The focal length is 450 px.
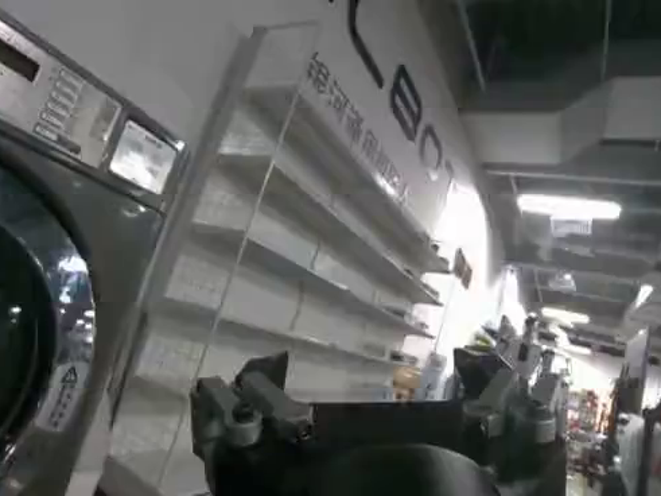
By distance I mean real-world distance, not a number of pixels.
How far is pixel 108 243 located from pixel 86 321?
124 millimetres

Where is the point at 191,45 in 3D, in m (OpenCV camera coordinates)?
(-0.556, -0.814, 1.835)

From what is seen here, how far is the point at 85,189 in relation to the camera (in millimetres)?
665

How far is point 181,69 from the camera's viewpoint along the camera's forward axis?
1.808 m

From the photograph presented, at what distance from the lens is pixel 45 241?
2.091 ft

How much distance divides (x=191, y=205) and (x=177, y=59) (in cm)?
56.7

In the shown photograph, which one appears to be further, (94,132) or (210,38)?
(210,38)

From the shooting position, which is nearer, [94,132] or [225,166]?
[94,132]

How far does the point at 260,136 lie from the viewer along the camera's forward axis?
6.736ft

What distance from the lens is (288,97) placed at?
1.857 metres

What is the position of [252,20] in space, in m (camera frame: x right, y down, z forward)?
(-0.358, -1.045, 2.092)

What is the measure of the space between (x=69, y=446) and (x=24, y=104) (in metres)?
0.497

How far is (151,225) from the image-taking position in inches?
30.42

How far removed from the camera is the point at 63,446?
68.7cm

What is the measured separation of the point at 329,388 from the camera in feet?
10.416

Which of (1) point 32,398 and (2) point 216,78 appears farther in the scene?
(2) point 216,78

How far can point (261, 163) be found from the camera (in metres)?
1.841

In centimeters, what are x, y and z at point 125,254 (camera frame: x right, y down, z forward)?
(-33.3, 1.0, 74.4)

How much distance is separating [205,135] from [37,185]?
1399mm

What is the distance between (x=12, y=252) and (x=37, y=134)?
0.532ft

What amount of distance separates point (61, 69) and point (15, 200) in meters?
0.181
